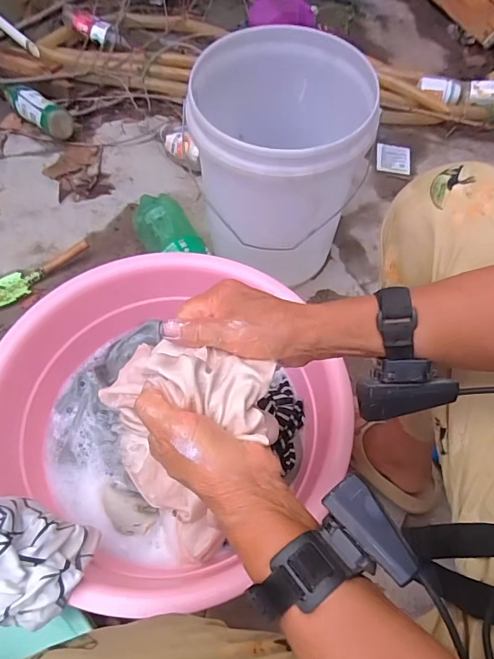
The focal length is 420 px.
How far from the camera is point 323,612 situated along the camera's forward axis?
0.22 m

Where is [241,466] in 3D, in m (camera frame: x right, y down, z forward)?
(-0.004, 0.093, 0.272)

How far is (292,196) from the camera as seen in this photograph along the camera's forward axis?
0.66m

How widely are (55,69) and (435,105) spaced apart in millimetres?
934

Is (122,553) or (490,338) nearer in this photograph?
(490,338)

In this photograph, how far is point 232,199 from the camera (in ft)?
2.17

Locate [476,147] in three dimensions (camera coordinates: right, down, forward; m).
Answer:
(0.564, -0.433, 1.101)

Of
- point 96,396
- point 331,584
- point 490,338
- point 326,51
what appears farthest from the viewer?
point 326,51

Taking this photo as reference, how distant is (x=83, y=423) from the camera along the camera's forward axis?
0.64 meters

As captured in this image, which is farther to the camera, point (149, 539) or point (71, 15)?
point (71, 15)

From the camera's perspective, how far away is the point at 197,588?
43.6 centimetres

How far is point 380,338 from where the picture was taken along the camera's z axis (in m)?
0.32

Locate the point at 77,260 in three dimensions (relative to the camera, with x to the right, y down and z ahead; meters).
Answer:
(-0.345, -0.132, 0.886)

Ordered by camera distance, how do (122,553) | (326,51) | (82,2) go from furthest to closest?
(82,2)
(326,51)
(122,553)

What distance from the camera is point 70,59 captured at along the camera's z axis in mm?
1145

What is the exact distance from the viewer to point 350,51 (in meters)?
0.70

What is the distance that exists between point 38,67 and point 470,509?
1307 mm

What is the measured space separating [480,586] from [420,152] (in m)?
1.04

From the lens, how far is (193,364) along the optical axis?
0.984ft

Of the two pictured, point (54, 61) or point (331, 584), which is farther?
point (54, 61)

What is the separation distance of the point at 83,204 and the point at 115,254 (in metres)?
0.17

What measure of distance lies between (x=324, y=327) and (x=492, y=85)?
115.3cm

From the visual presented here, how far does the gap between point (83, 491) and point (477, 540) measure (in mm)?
503
